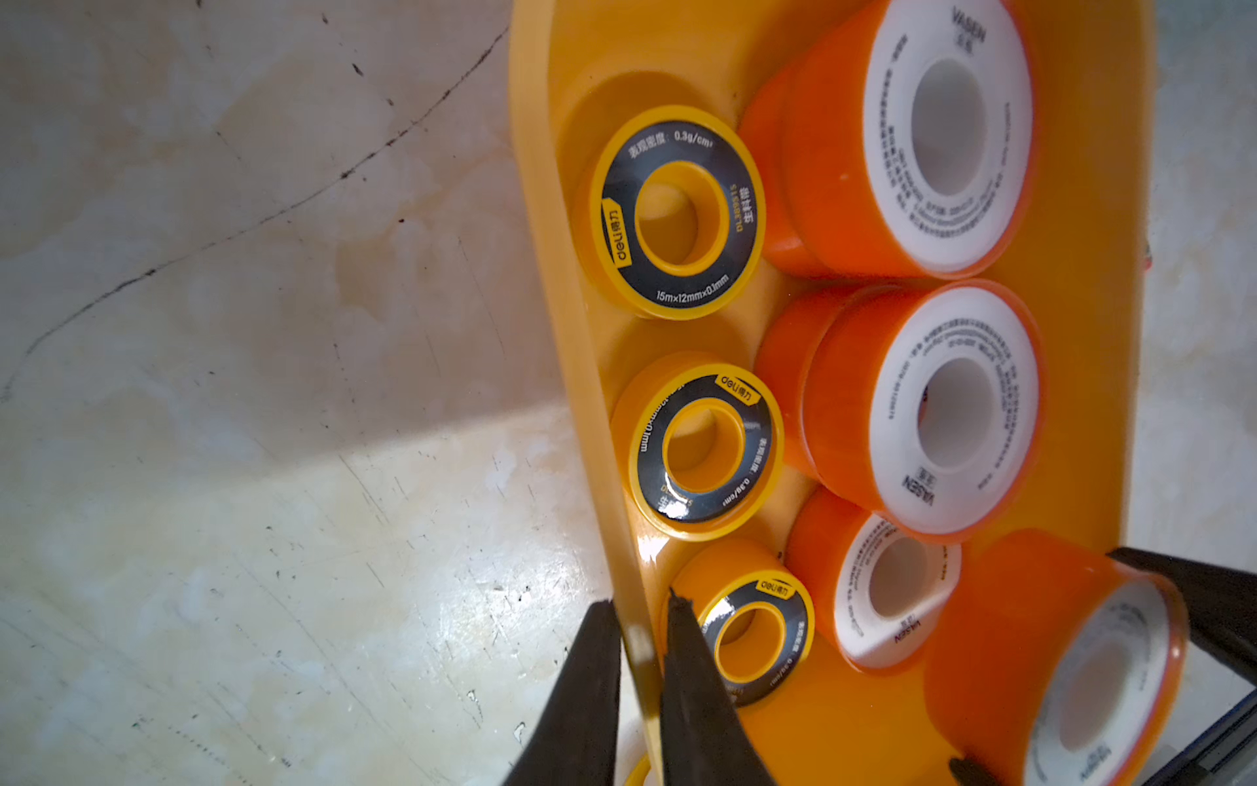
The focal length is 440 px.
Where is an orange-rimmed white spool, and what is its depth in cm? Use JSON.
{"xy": [1058, 648], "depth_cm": 11.4}
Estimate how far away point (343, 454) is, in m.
0.120
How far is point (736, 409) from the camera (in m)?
0.138
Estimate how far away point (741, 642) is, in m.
0.162
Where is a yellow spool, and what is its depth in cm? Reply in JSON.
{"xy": [696, 421], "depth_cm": 14.7}
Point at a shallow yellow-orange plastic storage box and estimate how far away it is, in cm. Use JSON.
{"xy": [722, 50], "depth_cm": 13.0}
